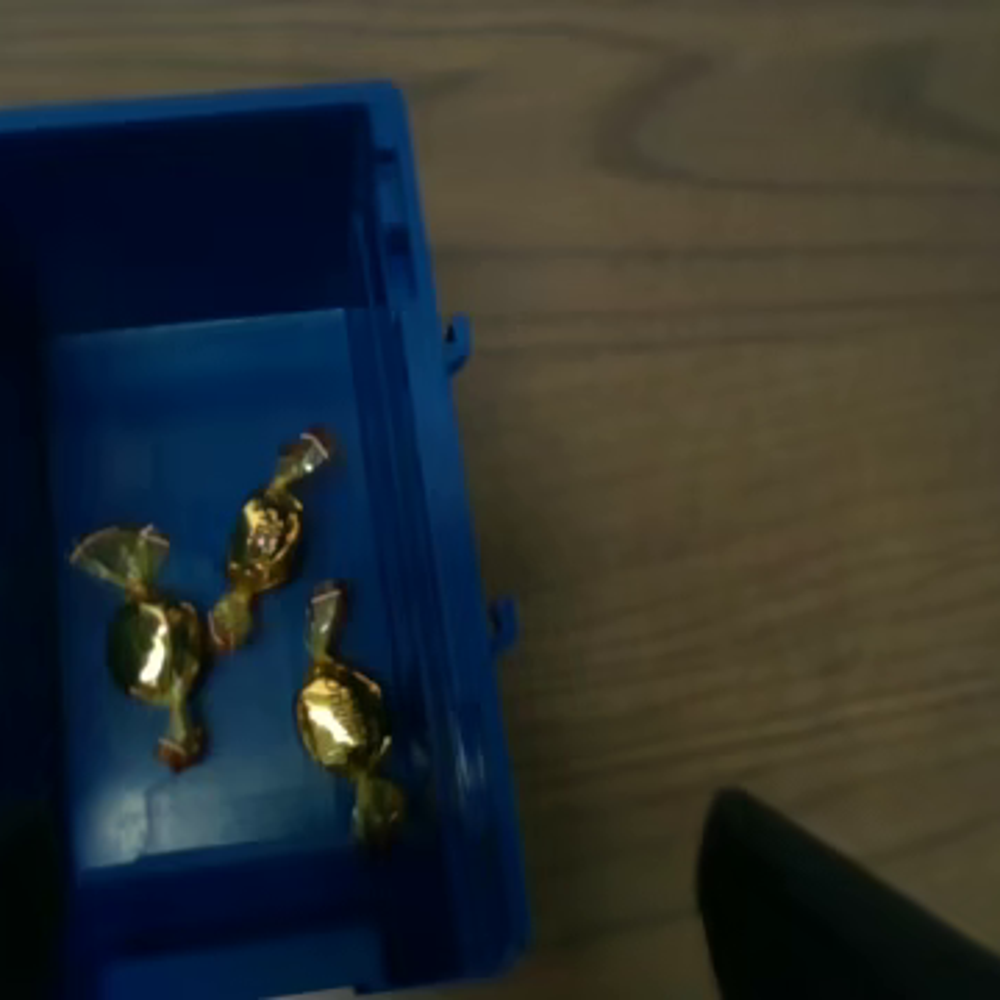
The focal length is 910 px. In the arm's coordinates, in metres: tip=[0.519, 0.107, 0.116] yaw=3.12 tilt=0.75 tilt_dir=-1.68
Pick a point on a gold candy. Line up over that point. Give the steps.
Gold candy: pixel (154, 637)
Where the gripper would land: (349, 763)
Offset right in the picture ≈ -0.046 m
Offset up in the picture ≈ 0.027 m
Picture right, in the arm's axes = (cos(yaw), sin(yaw)) = (cos(3.12), sin(3.12)) = (-1.000, 0.022)
Picture up, in the arm's axes = (-sin(yaw), cos(yaw)) = (-0.022, -1.000)
Move = offset right * picture right + offset up * picture up = -0.046 * (-1.000, 0.022) + 0.027 * (-0.022, -1.000) = (0.045, -0.028) m
Goal = tip + move = (0.519, 0.107) + (0.045, -0.028) = (0.564, 0.079) m
Length of the move = sqrt(0.045^2 + (-0.028)^2) = 0.053 m
Already lined up (within 0.02 m)? 0.053 >= 0.02, so no
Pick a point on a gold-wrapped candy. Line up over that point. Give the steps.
Gold-wrapped candy: pixel (270, 523)
Where the gripper would land: (349, 763)
Offset right in the picture ≈ -0.021 m
Offset up in the picture ≈ 0.056 m
Picture right, in the arm's axes = (cos(yaw), sin(yaw)) = (cos(3.12), sin(3.12)) = (-1.000, 0.022)
Picture up, in the arm's axes = (-sin(yaw), cos(yaw)) = (-0.022, -1.000)
Move = offset right * picture right + offset up * picture up = -0.021 * (-1.000, 0.022) + 0.056 * (-0.022, -1.000) = (0.020, -0.056) m
Goal = tip + move = (0.519, 0.107) + (0.020, -0.056) = (0.539, 0.051) m
Length of the move = sqrt(0.020^2 + (-0.056)^2) = 0.059 m
Already lined up (within 0.02 m)? 0.059 >= 0.02, so no
